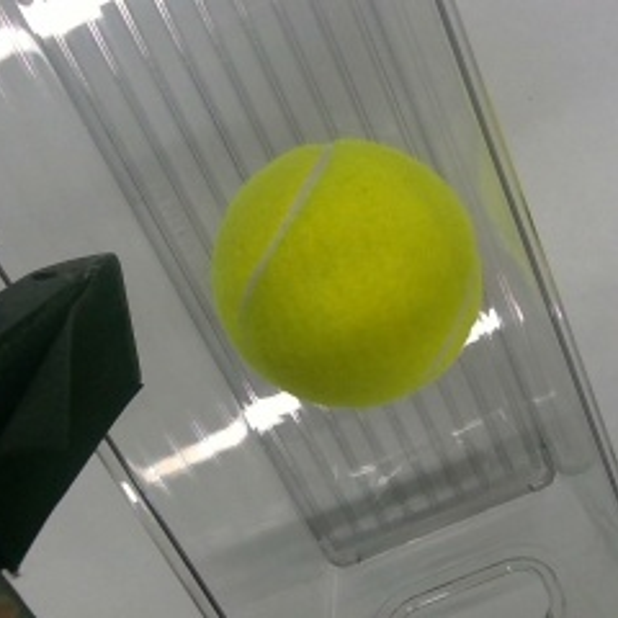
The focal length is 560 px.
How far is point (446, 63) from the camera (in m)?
0.168
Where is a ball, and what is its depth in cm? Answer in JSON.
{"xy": [346, 274], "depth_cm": 11.4}
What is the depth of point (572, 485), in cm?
21.0
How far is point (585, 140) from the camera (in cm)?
17.6
